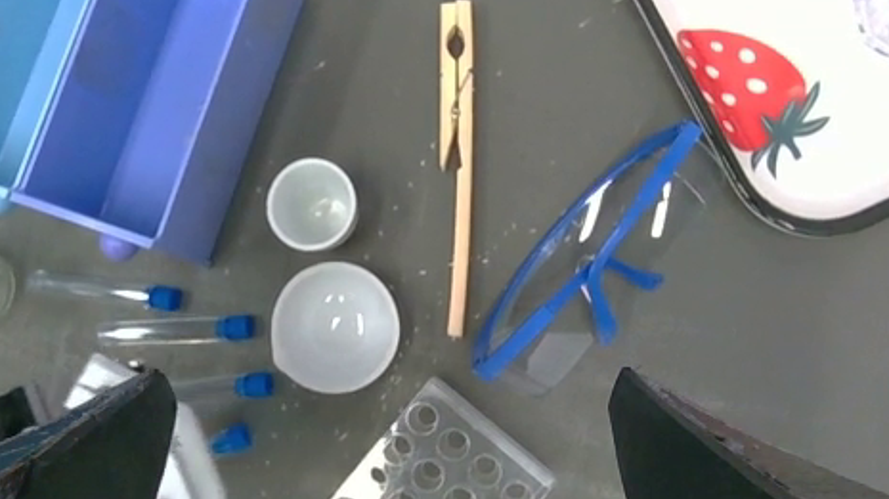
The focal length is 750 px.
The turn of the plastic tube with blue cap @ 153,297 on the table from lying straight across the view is 8°.
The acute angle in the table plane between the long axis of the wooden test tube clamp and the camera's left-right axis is 90°.
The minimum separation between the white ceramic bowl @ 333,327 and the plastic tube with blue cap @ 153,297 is 0.06 m.
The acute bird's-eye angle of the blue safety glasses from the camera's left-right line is 48°.
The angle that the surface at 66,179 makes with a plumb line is 1°.
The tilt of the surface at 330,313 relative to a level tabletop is 9°.
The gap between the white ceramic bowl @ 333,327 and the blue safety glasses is 0.04 m.
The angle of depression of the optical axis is 80°.
